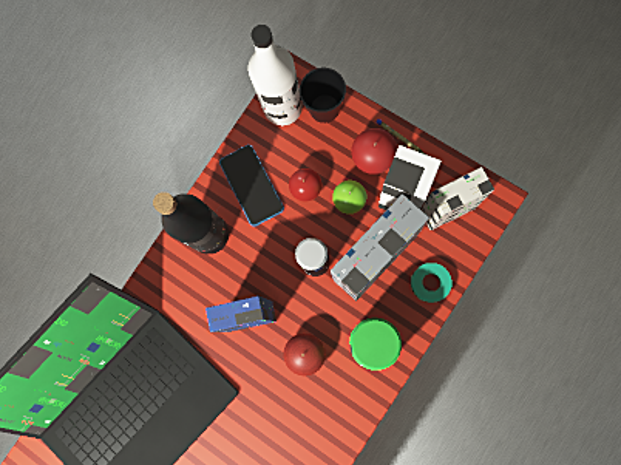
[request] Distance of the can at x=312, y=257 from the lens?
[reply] 1032 millimeters
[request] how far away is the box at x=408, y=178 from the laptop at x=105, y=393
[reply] 666 millimeters
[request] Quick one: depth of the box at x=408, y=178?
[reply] 984 millimeters
